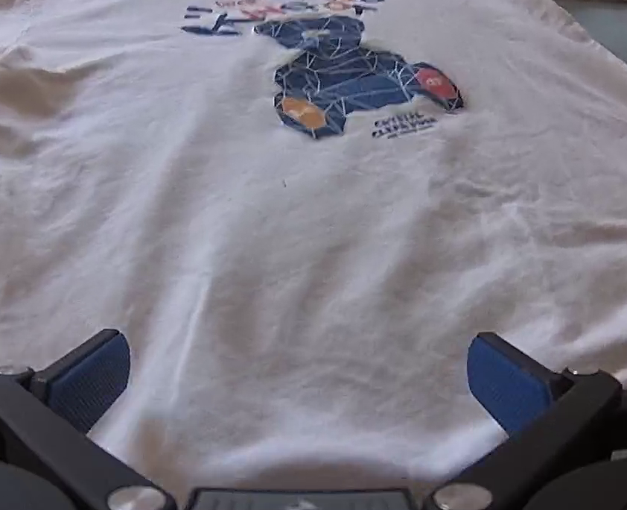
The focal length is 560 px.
farther from camera (the point at <76, 358> vs the point at <528, 230>): The point at <528, 230>
est. distance the point at <528, 230> to the point at <76, 358>: 17.9 cm
depth reading for the point at <45, 142>: 23.1 cm
point-to-point distance the point at <45, 142>–the point at <231, 323>: 13.3 cm
